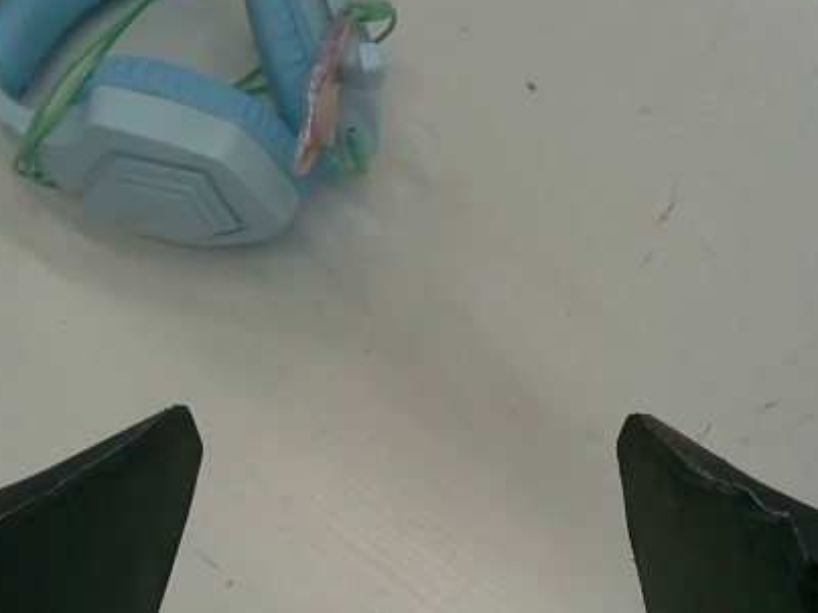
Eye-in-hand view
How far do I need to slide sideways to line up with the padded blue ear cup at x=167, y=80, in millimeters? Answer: Best guess: 110 mm to the left.
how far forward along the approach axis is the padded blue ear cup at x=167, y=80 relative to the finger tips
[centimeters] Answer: About 21.4 cm along the axis.
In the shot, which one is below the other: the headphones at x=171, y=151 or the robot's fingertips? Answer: In the shot, the robot's fingertips are below the headphones at x=171, y=151.
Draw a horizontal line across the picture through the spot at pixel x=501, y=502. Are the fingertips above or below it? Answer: The fingertips appear above the spot at pixel x=501, y=502 in the picture.
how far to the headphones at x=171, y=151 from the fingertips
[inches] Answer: I estimate 9.0 in.
